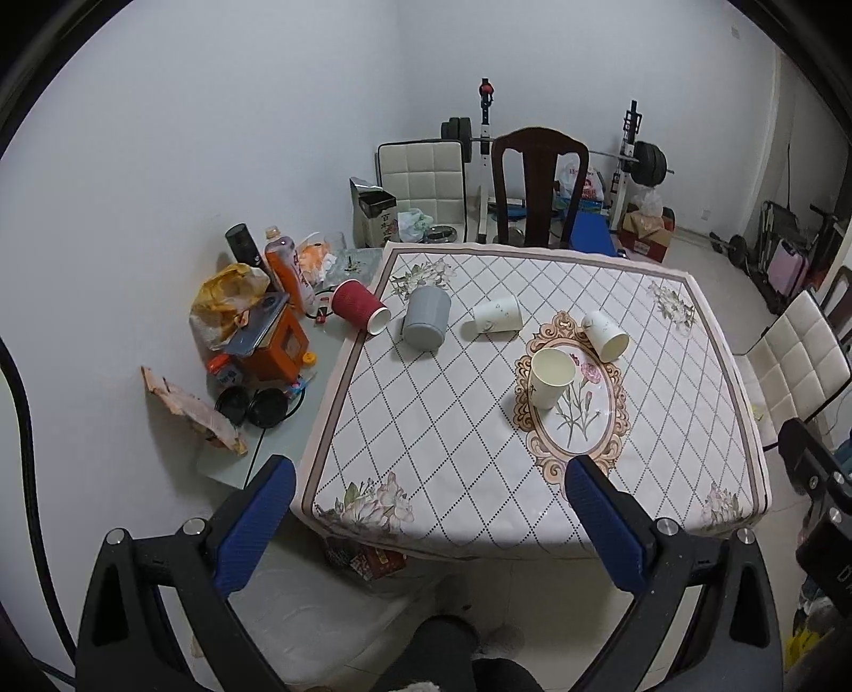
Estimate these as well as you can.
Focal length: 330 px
physical length of the grey cup seen at (424, 328):
12.3 cm
physical length of the red ribbed cup seen at (353, 301):
12.8 cm
the red ribbed cup seen at (353, 301) width (real):
7.3 cm
estimated width of the grey cup seen at (424, 328):
7.6 cm
the red ribbed cup seen at (353, 301) distance from the orange box seen at (276, 359):
18.9 cm
the grey cup seen at (424, 328) to the white paper cup seen at (551, 371) dist:
22.8 cm
